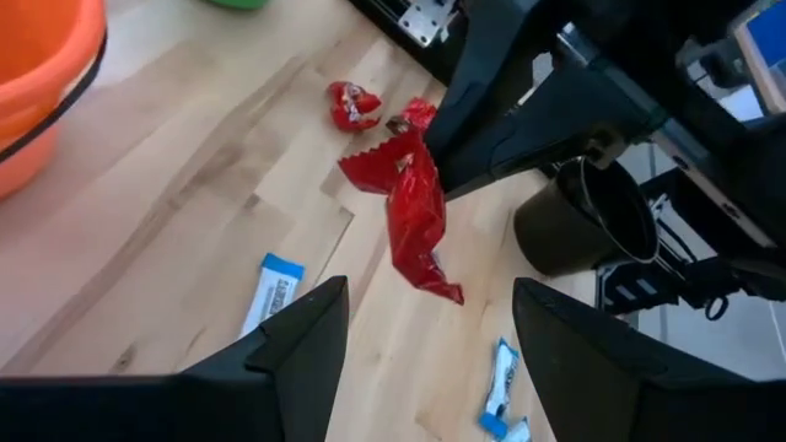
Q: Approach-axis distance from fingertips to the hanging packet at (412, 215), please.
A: 0.020 m or so.
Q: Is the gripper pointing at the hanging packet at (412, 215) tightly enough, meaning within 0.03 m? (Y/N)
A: Y
